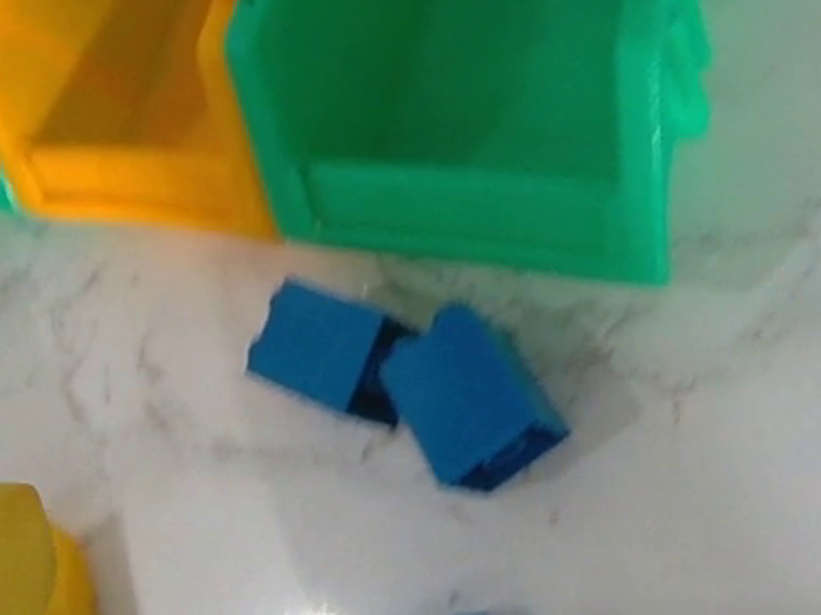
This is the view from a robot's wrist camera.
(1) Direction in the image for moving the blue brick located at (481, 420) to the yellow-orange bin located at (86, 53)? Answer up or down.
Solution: up
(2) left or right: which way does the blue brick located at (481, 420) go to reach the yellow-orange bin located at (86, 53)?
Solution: left
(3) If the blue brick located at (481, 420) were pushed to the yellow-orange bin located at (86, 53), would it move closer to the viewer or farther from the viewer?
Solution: farther
